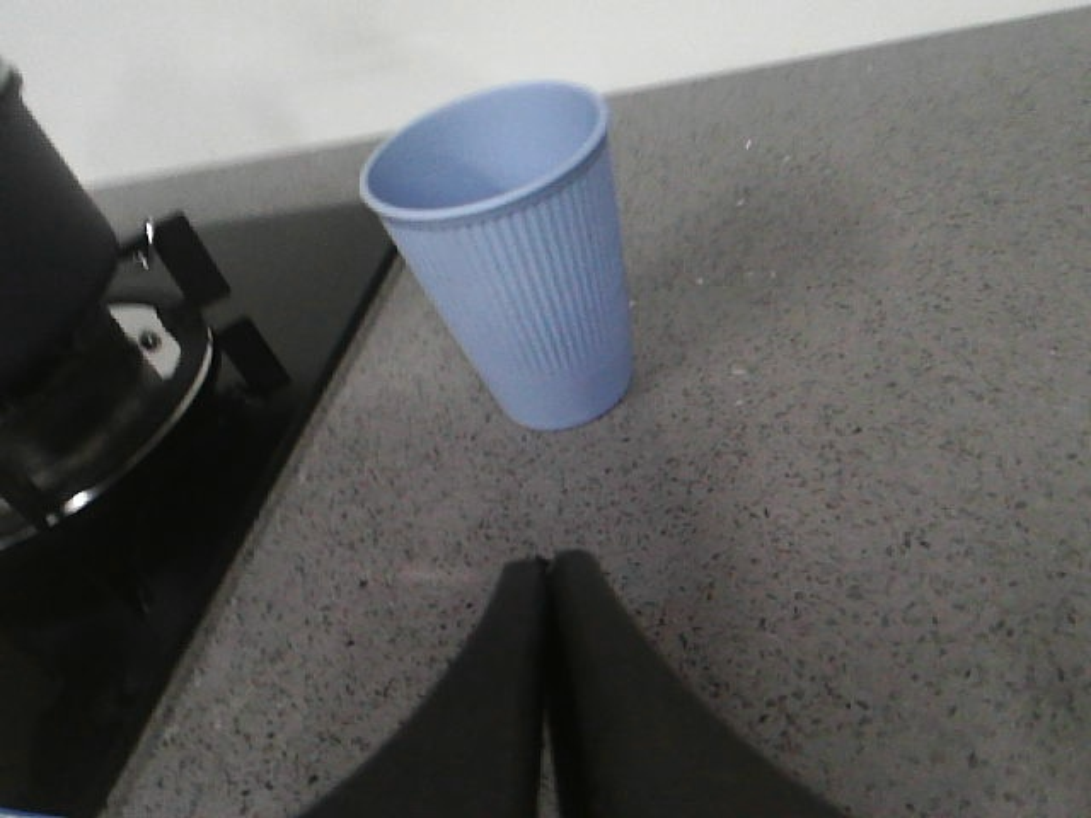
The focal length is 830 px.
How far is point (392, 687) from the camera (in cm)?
25.3
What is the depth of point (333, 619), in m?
0.278
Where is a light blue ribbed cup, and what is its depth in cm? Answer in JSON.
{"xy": [490, 254], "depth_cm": 24.6}
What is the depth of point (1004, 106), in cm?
39.6
